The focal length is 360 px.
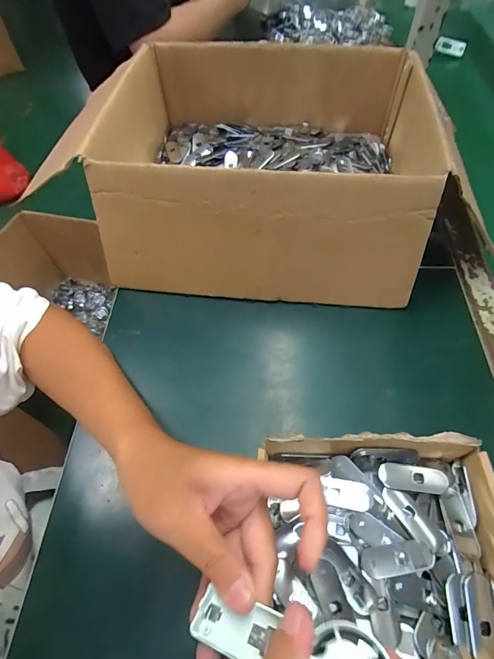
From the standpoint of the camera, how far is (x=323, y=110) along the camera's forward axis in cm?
53.2

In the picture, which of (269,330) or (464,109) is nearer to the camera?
(269,330)

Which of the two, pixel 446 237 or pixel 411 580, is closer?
pixel 411 580

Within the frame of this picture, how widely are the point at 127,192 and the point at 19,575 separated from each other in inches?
13.96

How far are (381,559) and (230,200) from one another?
0.318 metres

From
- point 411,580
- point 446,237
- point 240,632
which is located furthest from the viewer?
point 446,237

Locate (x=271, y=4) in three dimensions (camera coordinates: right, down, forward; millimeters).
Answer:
(54, -718, 824)

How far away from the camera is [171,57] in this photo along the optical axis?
0.558m

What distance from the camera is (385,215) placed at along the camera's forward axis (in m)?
0.333

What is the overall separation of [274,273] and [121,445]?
0.236 meters

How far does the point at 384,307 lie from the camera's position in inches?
15.49

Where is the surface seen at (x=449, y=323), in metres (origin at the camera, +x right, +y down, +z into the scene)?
(0.218, -0.006, 0.382)

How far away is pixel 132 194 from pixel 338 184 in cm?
19.4

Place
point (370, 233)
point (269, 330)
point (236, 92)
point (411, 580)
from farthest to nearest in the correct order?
point (236, 92)
point (269, 330)
point (370, 233)
point (411, 580)

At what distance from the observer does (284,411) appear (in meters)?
0.333

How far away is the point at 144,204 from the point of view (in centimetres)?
35.9

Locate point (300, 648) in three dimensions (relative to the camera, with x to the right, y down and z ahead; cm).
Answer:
(2.3, 13.4, 14.4)

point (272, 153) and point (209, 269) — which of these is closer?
point (209, 269)

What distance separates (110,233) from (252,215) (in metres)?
0.155

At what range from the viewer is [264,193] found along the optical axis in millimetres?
332

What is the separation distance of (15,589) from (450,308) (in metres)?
0.492

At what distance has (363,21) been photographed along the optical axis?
2.492 feet

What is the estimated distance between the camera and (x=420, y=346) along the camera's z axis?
371mm
